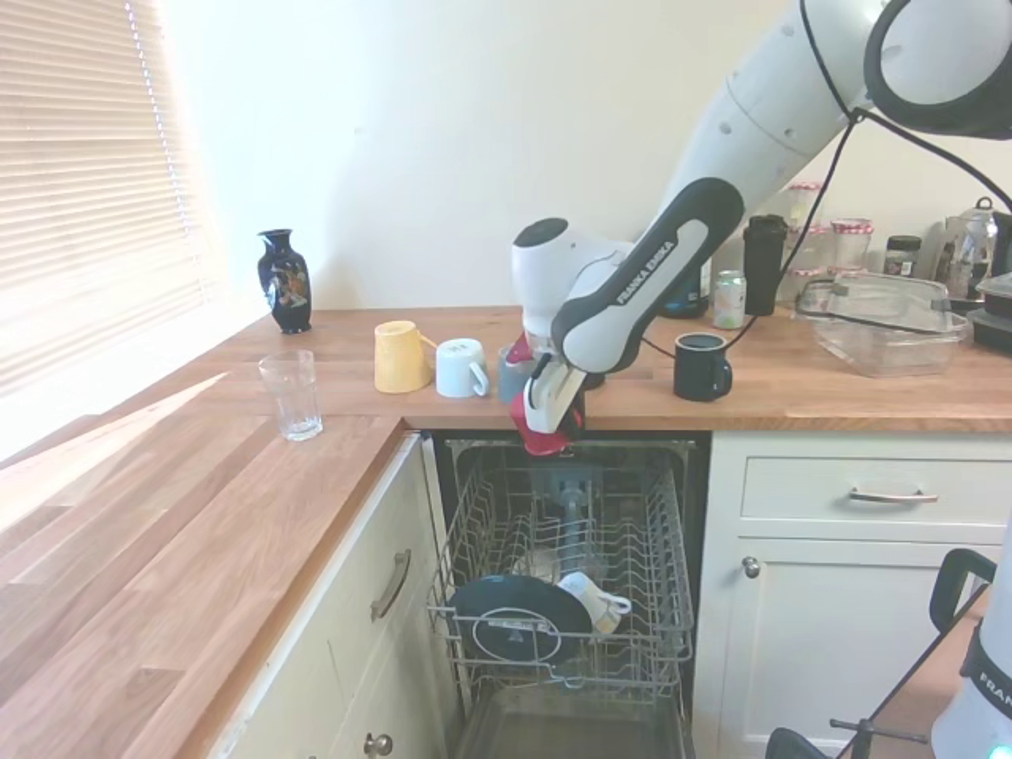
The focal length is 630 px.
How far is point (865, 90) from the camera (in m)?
0.512
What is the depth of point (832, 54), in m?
0.497
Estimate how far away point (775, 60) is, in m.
0.524
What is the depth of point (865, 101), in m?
0.514
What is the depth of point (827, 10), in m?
0.493
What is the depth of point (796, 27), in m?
0.511
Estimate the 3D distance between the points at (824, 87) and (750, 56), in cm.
7.7
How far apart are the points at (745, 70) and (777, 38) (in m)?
0.033
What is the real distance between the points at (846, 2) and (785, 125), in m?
0.094
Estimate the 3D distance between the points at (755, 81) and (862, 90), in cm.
8.4
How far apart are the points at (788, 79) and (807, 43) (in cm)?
2.8
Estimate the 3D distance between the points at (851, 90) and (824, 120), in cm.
2.8
